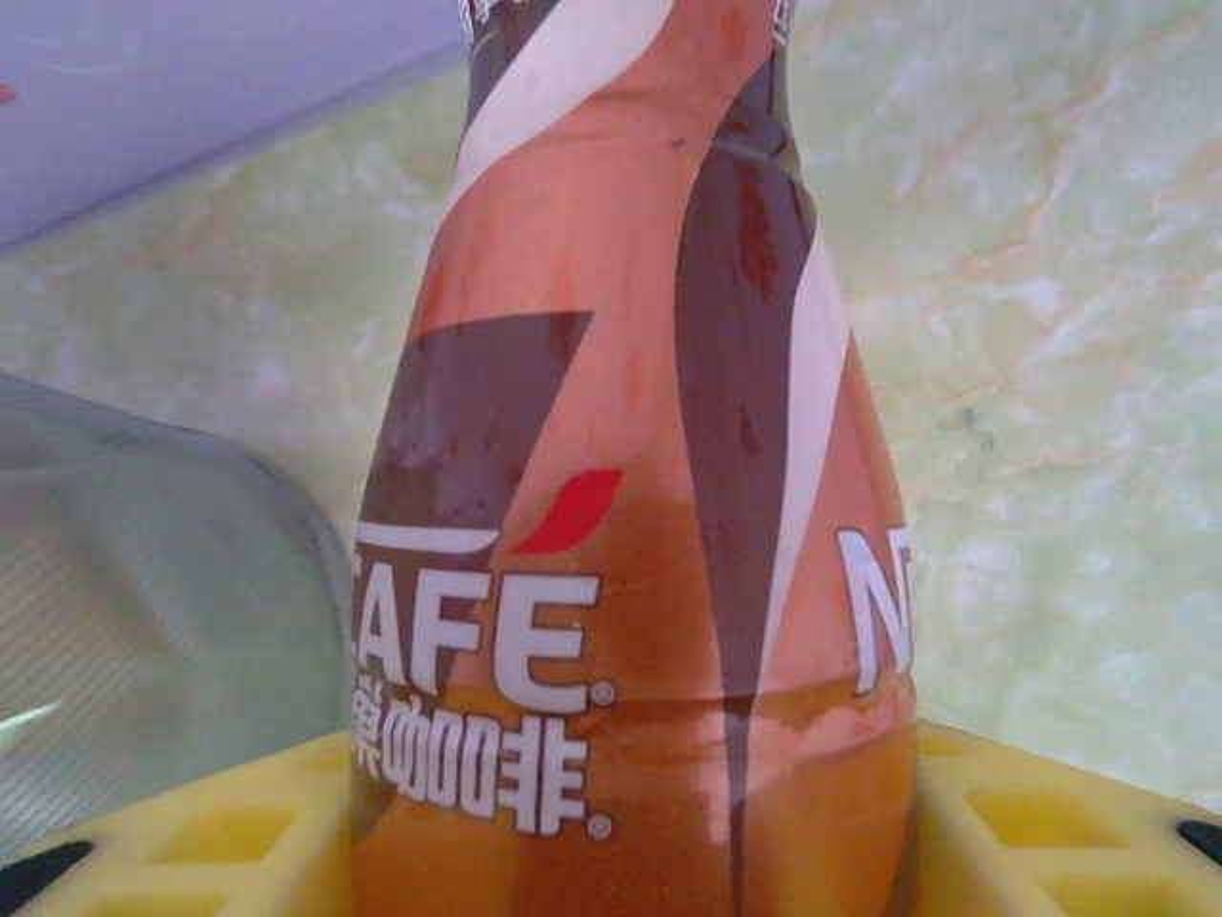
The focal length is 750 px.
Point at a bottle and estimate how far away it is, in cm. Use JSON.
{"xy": [634, 702], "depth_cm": 5.3}
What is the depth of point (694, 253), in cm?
6.1
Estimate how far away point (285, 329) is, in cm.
33.9
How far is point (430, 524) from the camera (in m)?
0.060
